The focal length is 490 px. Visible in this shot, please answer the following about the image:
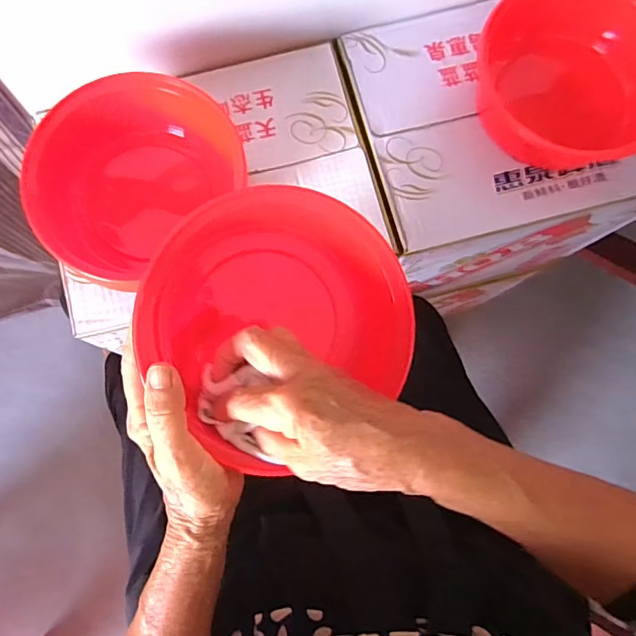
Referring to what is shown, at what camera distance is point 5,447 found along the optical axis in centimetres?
92.9

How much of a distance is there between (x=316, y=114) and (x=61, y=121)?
227 mm

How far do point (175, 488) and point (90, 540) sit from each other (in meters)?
0.795

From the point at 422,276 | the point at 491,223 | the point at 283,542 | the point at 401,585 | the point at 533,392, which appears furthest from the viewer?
the point at 533,392

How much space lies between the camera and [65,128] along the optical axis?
37.9 centimetres

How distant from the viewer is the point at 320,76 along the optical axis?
1.585 feet

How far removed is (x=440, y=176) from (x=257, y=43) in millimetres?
212

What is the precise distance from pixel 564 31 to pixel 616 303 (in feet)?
2.276

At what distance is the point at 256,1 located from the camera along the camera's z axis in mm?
495

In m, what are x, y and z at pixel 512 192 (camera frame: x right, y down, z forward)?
(0.170, -0.112, 0.474)

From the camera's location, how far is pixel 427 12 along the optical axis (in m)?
0.500

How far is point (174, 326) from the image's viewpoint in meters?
0.319

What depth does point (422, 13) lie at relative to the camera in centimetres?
49.9

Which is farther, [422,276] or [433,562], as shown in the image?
[422,276]

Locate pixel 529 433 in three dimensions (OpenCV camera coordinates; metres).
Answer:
(0.444, 0.251, 1.122)

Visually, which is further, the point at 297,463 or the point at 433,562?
the point at 433,562

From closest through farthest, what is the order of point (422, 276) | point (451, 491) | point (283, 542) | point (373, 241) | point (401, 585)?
1. point (451, 491)
2. point (373, 241)
3. point (401, 585)
4. point (283, 542)
5. point (422, 276)

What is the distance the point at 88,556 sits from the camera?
0.895 m

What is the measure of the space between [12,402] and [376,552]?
0.864 m

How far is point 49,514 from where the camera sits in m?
0.906

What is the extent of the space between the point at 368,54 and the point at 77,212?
308 mm

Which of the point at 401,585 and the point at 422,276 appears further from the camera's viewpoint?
the point at 422,276

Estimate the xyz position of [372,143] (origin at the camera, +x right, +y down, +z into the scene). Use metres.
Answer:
(0.045, -0.160, 0.470)
